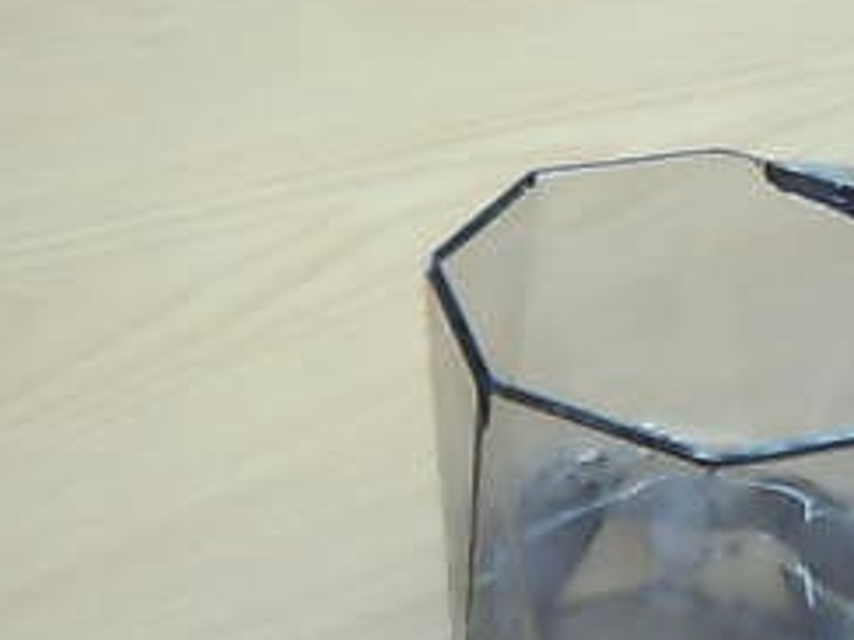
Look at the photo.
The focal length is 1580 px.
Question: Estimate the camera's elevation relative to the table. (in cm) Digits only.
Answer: 21.9

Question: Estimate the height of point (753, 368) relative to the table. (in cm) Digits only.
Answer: 6.9

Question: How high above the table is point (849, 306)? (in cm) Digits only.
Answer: 8.4

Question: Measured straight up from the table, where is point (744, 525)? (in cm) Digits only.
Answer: 9.0

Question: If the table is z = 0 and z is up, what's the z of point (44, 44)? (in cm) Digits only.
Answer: 0.0

